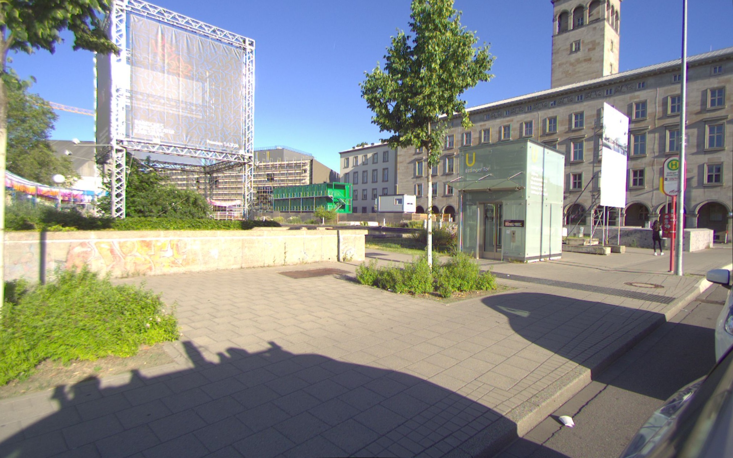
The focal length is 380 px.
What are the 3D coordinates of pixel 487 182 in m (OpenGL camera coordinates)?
(4.71, 1.53, -14.21)

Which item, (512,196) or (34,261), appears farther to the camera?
(512,196)

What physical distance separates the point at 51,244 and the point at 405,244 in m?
13.7

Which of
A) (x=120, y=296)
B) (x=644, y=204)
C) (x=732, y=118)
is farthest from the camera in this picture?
(x=644, y=204)

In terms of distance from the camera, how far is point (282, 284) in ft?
24.1

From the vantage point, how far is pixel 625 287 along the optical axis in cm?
828

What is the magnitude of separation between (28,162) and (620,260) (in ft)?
235

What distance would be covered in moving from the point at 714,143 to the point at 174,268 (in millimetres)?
62283

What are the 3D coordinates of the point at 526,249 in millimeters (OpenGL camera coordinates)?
(5803, -819, -13324)

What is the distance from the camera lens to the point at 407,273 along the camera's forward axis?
24.0 feet

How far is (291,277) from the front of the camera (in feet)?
27.3

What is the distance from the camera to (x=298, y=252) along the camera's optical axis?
1053 cm

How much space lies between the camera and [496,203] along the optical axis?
14565 mm

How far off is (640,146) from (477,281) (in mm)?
58557

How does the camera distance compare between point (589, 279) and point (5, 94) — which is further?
point (589, 279)

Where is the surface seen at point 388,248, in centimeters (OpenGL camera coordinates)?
(117, -100, -1646)

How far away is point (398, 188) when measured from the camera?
257 ft

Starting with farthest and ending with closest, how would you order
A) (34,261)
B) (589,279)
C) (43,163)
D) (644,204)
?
(43,163) → (644,204) → (589,279) → (34,261)

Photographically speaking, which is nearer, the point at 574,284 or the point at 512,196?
the point at 574,284

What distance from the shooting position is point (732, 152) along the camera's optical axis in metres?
41.5

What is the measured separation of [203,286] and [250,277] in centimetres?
120

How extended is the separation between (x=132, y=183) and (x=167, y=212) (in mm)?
1885

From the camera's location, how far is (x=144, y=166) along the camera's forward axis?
15966 millimetres
